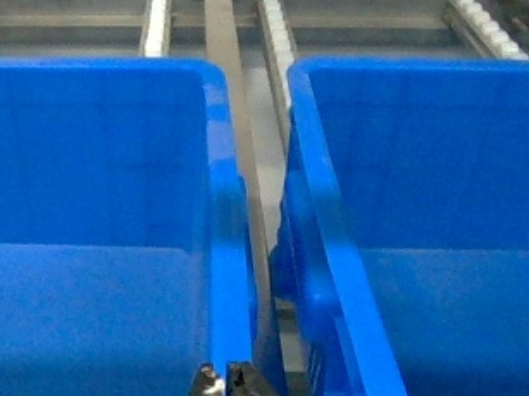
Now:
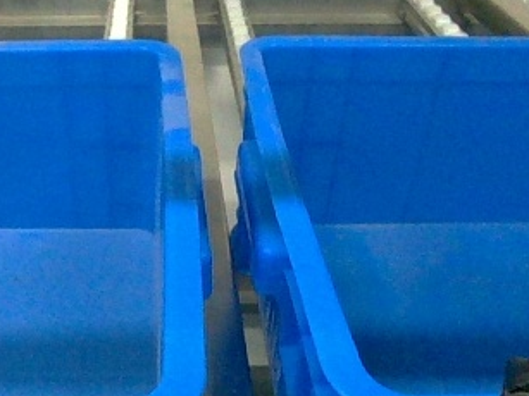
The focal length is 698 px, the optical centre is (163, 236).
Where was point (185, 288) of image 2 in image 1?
[233, 342]
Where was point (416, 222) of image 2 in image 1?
[462, 248]
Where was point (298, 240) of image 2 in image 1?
[352, 290]
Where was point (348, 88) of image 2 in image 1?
[399, 112]
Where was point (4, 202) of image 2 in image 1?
[39, 218]
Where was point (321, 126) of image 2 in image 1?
[368, 149]
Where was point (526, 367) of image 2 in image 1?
on the gripper
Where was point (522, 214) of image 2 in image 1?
out of view
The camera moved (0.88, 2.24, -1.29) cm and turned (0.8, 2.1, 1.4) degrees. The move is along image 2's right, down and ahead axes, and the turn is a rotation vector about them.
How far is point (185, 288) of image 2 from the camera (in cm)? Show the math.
Match in image 1: (233, 342)
Lens distortion: small
Without the rotation = (233, 342) rotated by (-0.8, -2.1, -1.4) degrees = (210, 350)
Shift in y = 350 - 288 = 62 px
Pixels from centre = 350 - 236 = 114 px
Depth = (focal length * move down - pixels from centre * move ahead) / shift = (698 * 2.24 - 114 * (-1.29)) / 62 = (1563.52 - (-147.06)) / 62 = 1710.58 / 62 = 27.6 cm
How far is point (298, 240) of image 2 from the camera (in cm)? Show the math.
Match in image 1: (352, 290)
Lens distortion: small
Without the rotation = (352, 290) rotated by (-0.8, -2.1, -1.4) degrees = (326, 295)
Shift in y = 295 - 240 = 55 px
Pixels from centre = 295 - 236 = 59 px
Depth = (focal length * move down - pixels from centre * move ahead) / shift = (698 * 2.24 - 59 * (-1.29)) / 55 = (1563.52 - (-76.11)) / 55 = 1639.63 / 55 = 29.8 cm
